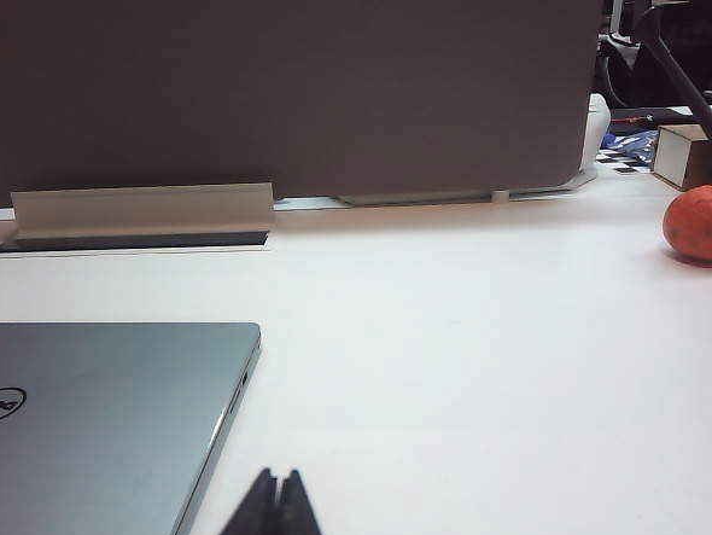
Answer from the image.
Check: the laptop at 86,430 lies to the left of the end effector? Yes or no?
yes
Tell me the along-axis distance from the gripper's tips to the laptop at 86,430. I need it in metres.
0.182
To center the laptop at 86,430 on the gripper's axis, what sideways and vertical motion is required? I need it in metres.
left: 0.151 and down: 0.183
